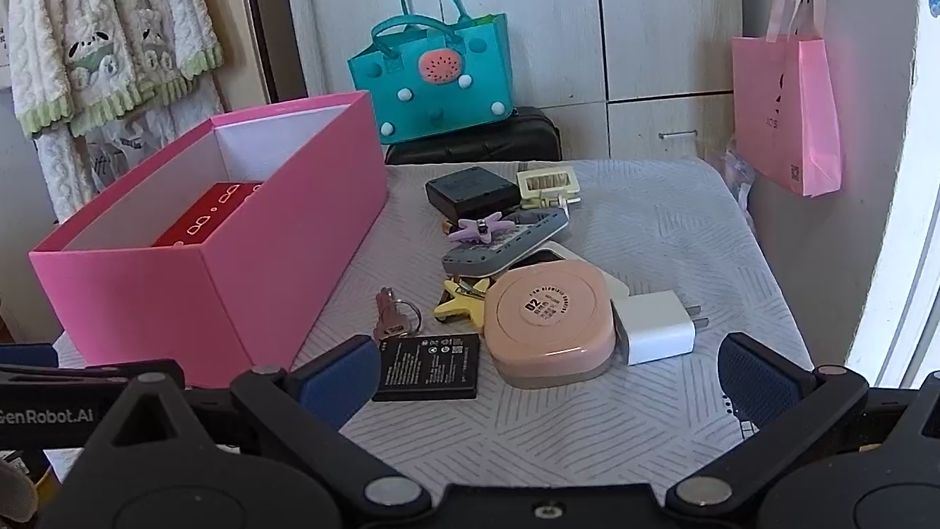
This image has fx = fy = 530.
If the black battery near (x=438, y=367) were picked up and set down at the pink cardboard box near (x=230, y=304), it would have traveled across the image to the left.
In camera directions, the black battery near (x=438, y=367) must be moved to the round peach-coloured plastic case near (x=547, y=323) by 6.3 centimeters to the right, 2.9 centimeters up and 1.0 centimeters back.
